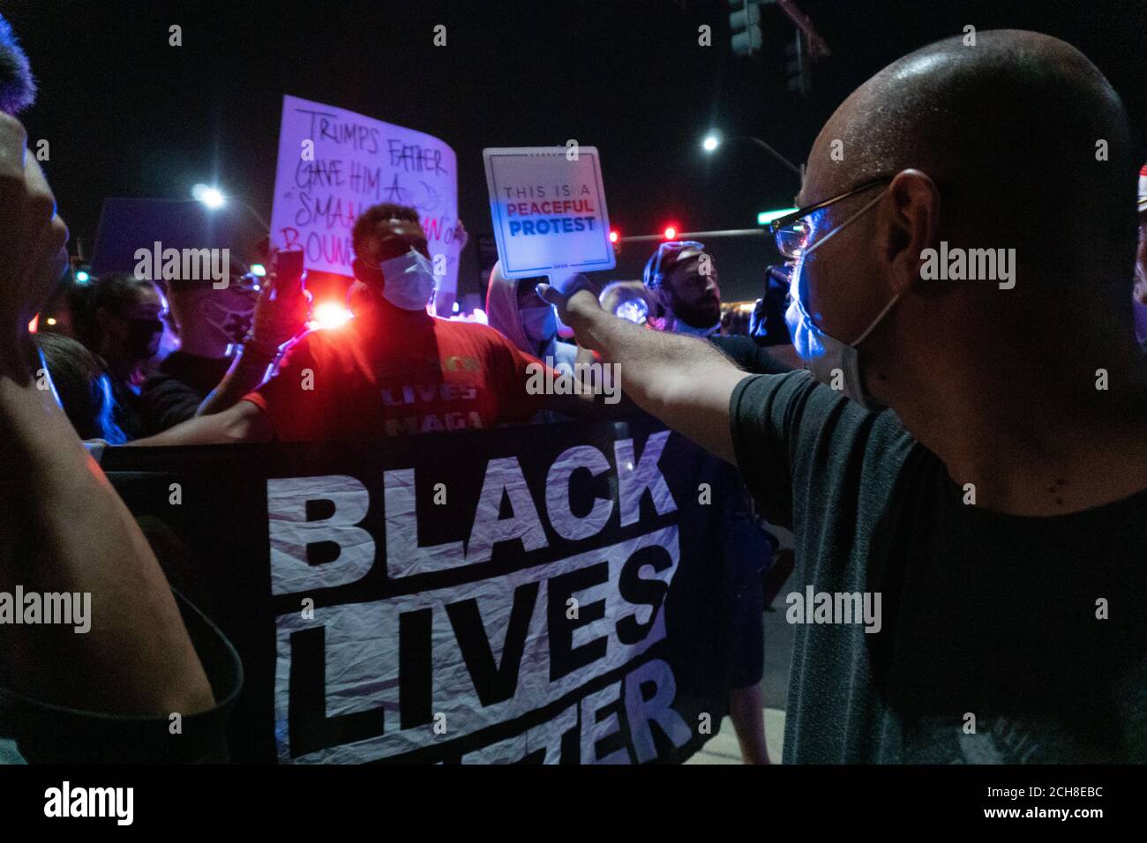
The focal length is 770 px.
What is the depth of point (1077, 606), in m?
0.440
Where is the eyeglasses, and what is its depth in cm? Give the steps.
Pixel: (801, 228)
Edge pixels: (776, 243), (891, 175)
Span in the image = √((891 − 776)² + (243 − 175)²) = 134 px
True span ≈ 10.0 cm
Depth = focal length × true span ÷ span in the image = 770 × 10.0 ÷ 134 = 57.5 cm
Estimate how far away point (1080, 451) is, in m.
0.440
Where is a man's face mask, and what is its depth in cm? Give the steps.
Pixel: (824, 344)
Edge pixels: (817, 241), (849, 397)
Span in the image = √((849 − 817)² + (397 − 241)²) = 159 px
True span ≈ 12.0 cm
Depth = focal length × true span ÷ span in the image = 770 × 12.0 ÷ 159 = 58.1 cm
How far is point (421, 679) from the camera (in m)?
0.810
